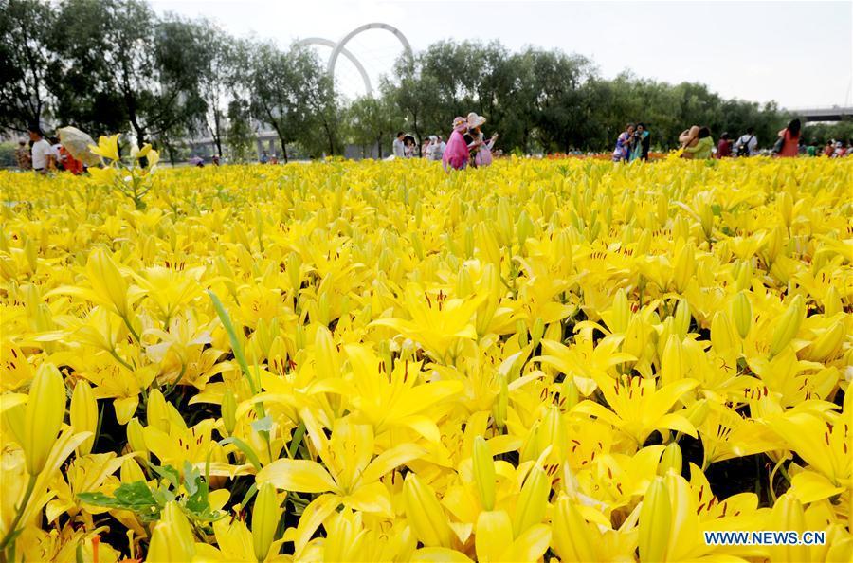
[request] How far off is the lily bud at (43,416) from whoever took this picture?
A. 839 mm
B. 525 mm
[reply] B. 525 mm
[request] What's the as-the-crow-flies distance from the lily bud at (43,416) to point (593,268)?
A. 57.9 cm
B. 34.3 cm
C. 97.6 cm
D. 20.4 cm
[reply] A. 57.9 cm
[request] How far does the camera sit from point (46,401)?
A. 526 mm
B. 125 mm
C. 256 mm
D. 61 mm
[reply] A. 526 mm
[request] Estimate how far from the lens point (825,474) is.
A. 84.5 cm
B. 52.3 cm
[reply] B. 52.3 cm
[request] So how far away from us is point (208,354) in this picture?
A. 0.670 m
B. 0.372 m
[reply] A. 0.670 m
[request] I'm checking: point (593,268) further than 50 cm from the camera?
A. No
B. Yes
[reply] B. Yes
